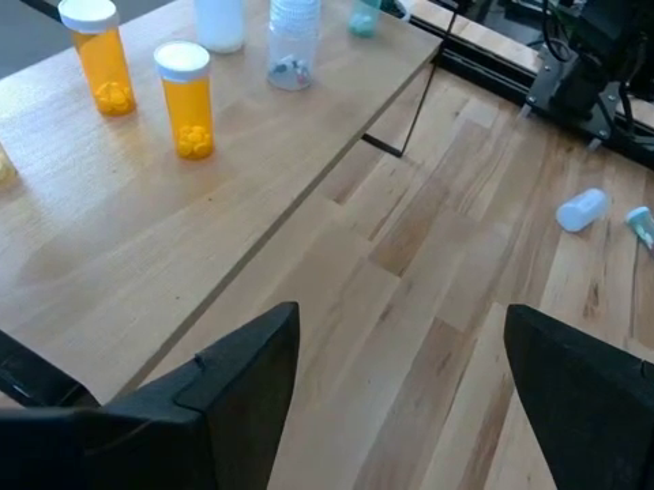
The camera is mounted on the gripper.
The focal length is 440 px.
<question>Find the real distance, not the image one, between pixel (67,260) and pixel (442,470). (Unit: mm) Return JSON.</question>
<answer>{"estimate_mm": 278}</answer>
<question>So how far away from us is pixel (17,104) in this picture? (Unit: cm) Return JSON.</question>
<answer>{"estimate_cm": 27.8}</answer>
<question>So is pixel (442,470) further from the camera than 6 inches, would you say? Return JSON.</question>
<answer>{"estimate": true}</answer>
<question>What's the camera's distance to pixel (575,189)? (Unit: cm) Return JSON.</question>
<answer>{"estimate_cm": 52.7}</answer>
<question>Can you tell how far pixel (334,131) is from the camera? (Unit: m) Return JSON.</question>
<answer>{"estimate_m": 0.302}</answer>
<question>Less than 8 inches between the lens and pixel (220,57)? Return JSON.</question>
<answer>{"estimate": false}</answer>
